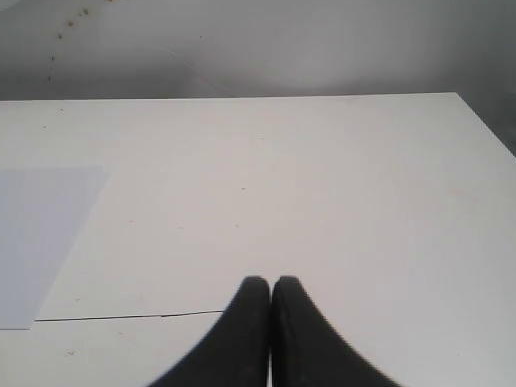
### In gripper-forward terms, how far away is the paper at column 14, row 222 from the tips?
307 millimeters

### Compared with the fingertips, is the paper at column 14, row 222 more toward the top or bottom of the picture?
Top

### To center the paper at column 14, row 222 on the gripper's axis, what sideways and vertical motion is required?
Left by 219 millimeters, down by 101 millimeters

